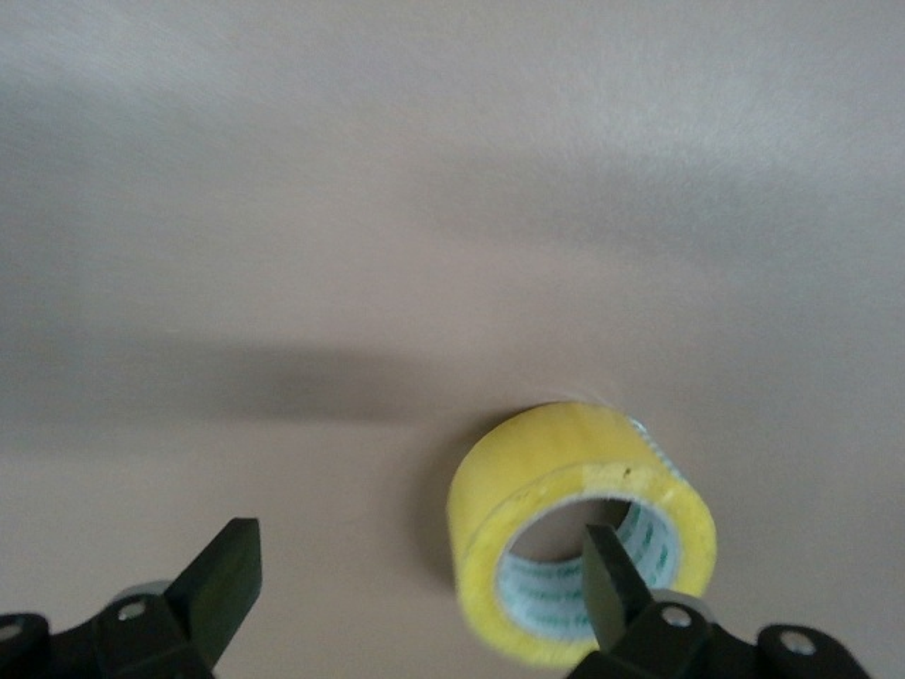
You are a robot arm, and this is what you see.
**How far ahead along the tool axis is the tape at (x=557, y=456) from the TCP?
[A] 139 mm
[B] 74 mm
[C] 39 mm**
[C]

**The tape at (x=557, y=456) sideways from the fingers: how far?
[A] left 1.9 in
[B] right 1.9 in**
[B]

